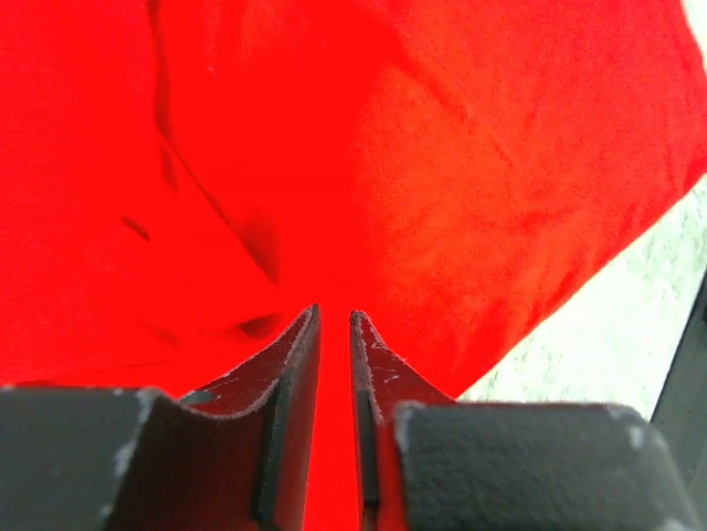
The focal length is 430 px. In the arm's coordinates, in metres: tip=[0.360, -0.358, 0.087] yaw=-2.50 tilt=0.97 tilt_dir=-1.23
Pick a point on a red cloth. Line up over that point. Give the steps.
Red cloth: pixel (222, 165)
Going straight down, the gripper lands at: (286, 307)
Offset right in the image ≈ -0.032 m
Offset up in the image ≈ 0.065 m
Image right, in the arm's axes = (cos(yaw), sin(yaw)) = (cos(-2.50), sin(-2.50)) = (-0.801, -0.598)
Image up, in the arm's axes = (-sin(yaw), cos(yaw)) = (0.598, -0.801)
Move = offset right * image right + offset up * image up = -0.032 * (-0.801, -0.598) + 0.065 * (0.598, -0.801) = (0.065, -0.033) m
Target = tip + move = (0.360, -0.358) + (0.065, -0.033) = (0.425, -0.391) m
Distance to move = sqrt(0.065^2 + (-0.033)^2) = 0.073 m
Lined up before the move (within 0.02 m)? 0.073 >= 0.02, so no
